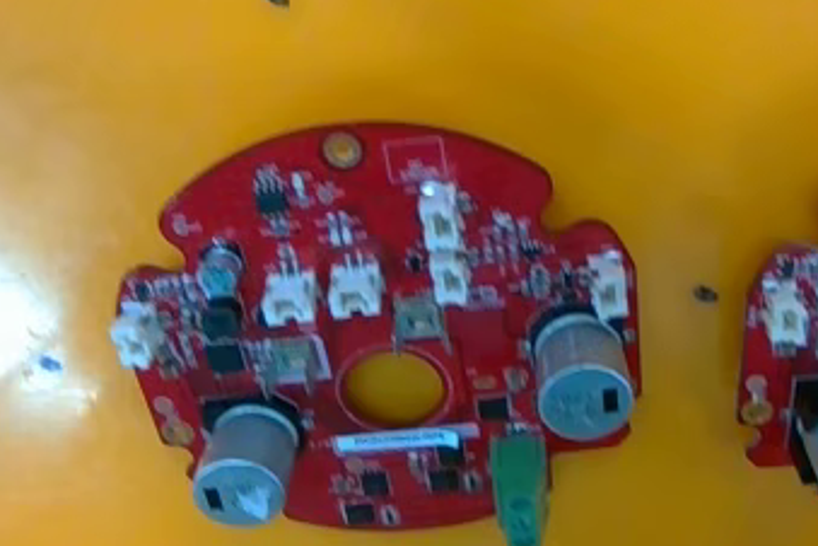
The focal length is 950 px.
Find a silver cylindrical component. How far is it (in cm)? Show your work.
Location: (582, 375)
Edges: (579, 314), (589, 441)
Span in the image = √((589 - 579)² + (441 - 314)²) = 127 px
Actual span ≈ 2.2 cm
Distance = focal length · actual span / span in the image = 950 · 2.2 / 127 = 16.5 cm
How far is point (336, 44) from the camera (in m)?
0.162
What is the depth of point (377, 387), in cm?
17.9
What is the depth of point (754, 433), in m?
0.190
